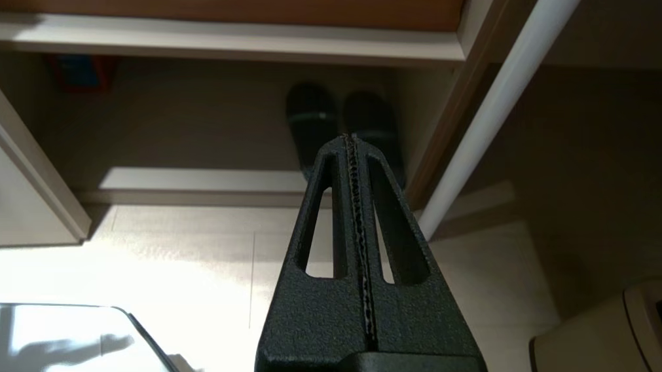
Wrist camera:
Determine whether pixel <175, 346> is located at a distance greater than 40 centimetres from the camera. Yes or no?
yes
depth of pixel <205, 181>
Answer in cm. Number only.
83.2
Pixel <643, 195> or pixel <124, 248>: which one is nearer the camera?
pixel <124, 248>
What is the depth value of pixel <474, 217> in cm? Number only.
92.3
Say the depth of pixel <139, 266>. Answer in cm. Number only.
78.2
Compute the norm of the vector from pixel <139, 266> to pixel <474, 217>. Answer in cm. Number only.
69.2
